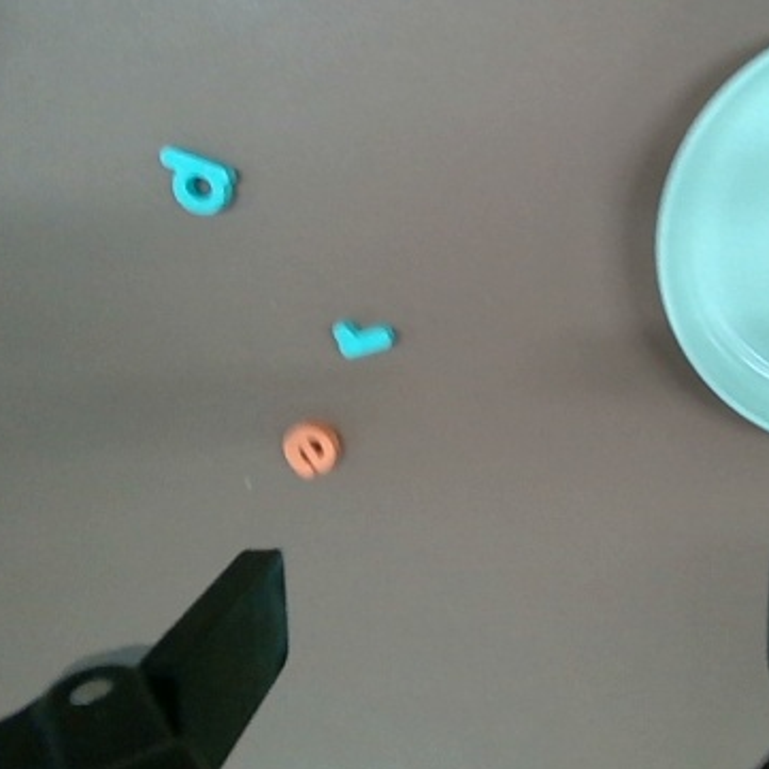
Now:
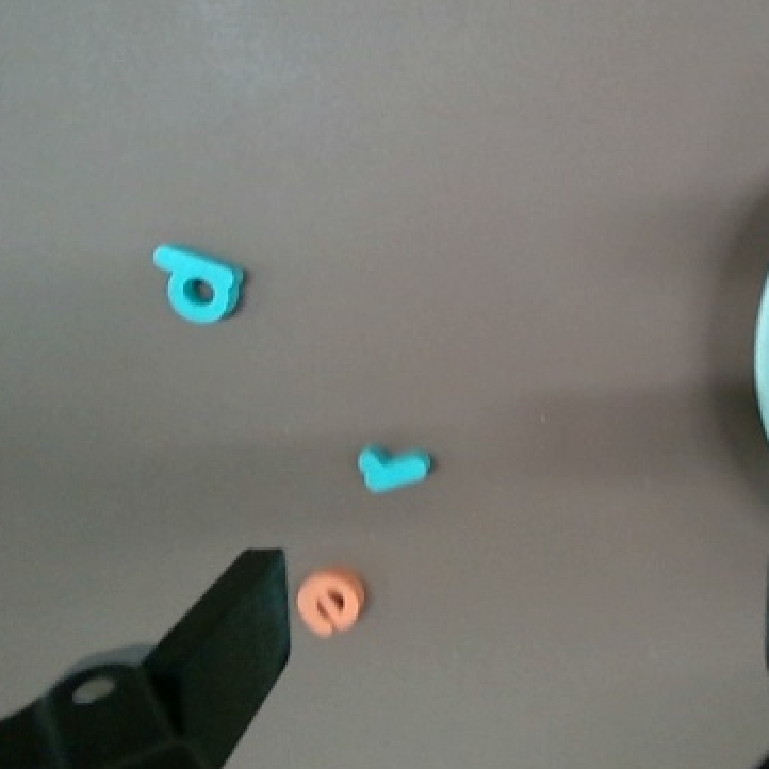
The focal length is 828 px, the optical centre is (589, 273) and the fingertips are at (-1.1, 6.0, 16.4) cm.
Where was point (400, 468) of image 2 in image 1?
[369, 339]
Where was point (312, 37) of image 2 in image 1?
out of view
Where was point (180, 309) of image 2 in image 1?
[183, 203]
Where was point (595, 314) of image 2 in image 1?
[530, 213]
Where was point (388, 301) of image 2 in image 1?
[358, 199]
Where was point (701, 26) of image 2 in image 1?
out of view
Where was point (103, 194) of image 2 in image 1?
[115, 104]
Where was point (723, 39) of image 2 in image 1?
out of view
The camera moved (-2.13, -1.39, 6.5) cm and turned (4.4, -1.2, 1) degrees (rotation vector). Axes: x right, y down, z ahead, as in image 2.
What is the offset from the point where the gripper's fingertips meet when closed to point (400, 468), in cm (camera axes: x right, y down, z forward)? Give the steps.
Match in image 1: (369, 339)
Lens distortion: small
Corrected for the turn = (369, 339) rotated by (-4.4, 1.2, -1) degrees = (387, 407)
Parallax in y = 407 − 468 = -61 px
Pixels from centre = 407 − 273 = 134 px
Depth = (focal length × move down − pixels from centre × move ahead) / parallax = (828 × (-1.39) − 134 × 6.5) / (-61) = (-1150.92 − 871) / (-61) = -2021.92 / (-61) = 33.1 cm
Right of the camera = (x − centre x) × depth / focal length = (400 − 589) × 33.1 / 828 = -7.6 cm
Down from the camera = (y − centre y) × depth / focal length = (468 − 273) × 33.1 / 828 = 7.8 cm
Offset = (right, down, depth) − fingertips = (-7.6, 7.8, 33.1) − (-1.1, 6.0, 16.4) = (-6.5, 1.8, 16.7) cm
Would the fingertips close on that exact spot? no
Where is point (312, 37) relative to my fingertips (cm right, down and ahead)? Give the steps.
Match in image 1: out of view, so can't triangulate
Estimated depth ≈ 29.9 cm
Right of the camera = (x − centre x) × depth / focal length = (312 − 589) × 29.9 / 828 = -10.0 cm
Down from the camera = (y − centre y) × depth / focal length = (37 − 273) × 29.9 / 828 = -8.5 cm
Offset = (right, down, depth) − fingertips = (-10.0, -8.5, 29.9) − (-1.1, 6.0, 16.4) = (-8.9, -14.5, 13.5) cm
Would the fingertips close on that exact spot? no
